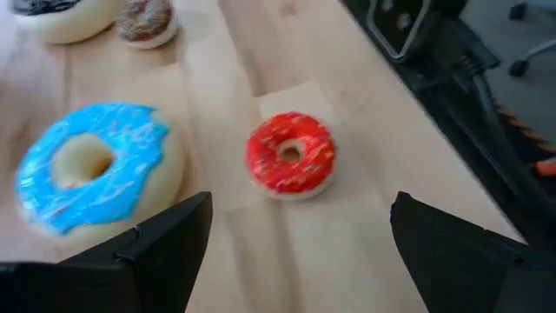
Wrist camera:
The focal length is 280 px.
Relative to the small blue donut at column 99, row 203, is a rightward gripper move in the camera view a move away from or toward it?
away from
In 'from the camera, the large blue-iced donut at column 122, row 166 is on the ___ of the red donut at column 294, row 177', which option is incorrect, left or right?
right
Does moving the large blue-iced donut at column 122, row 166 leftward, as the camera sees it, eat into the gap between it and the red donut at column 294, row 177?
no
If this picture were projected onto a screen, which side would the small blue donut at column 99, row 203 be on for the audience in front: right or left?
left
